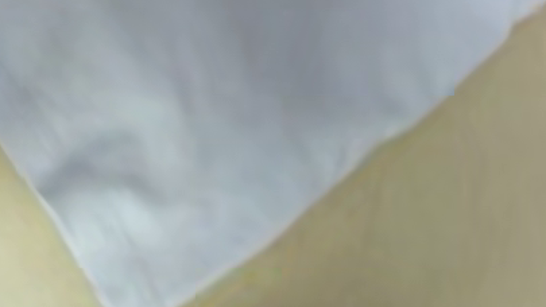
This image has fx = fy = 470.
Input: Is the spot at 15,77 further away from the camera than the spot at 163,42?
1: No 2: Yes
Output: 1
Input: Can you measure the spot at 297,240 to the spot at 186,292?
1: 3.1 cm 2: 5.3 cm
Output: 2
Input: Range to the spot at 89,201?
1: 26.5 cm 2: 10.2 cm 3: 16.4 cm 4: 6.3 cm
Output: 3
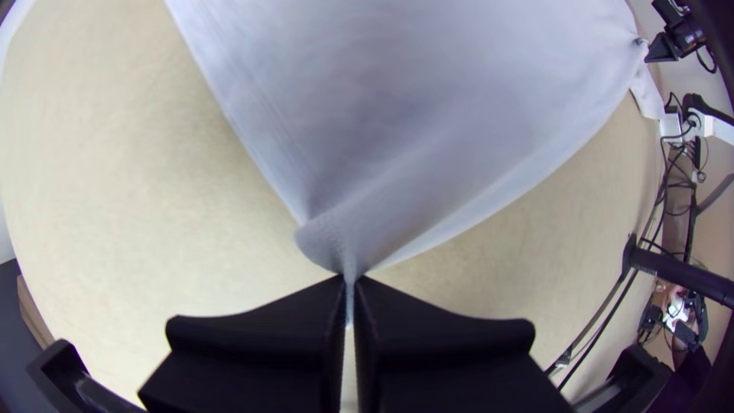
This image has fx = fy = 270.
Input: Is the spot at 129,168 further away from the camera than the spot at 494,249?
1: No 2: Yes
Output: 1
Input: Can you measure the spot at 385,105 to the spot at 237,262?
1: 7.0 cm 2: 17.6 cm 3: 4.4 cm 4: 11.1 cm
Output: 4
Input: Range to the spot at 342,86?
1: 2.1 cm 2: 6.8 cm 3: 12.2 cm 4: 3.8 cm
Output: 3
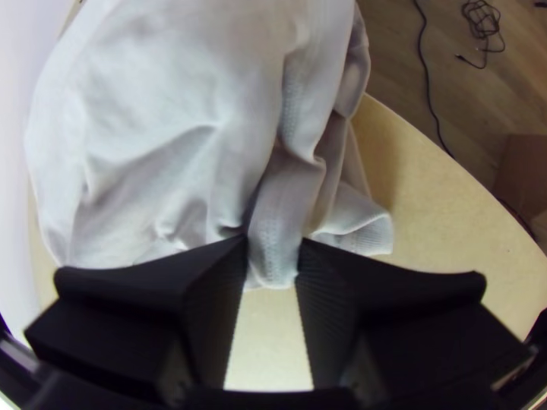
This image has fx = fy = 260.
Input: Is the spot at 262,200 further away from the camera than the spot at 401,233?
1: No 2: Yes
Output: 1
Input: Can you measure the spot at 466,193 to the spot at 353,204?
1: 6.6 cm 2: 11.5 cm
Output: 1
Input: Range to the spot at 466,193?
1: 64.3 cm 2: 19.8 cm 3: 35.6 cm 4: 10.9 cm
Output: 4
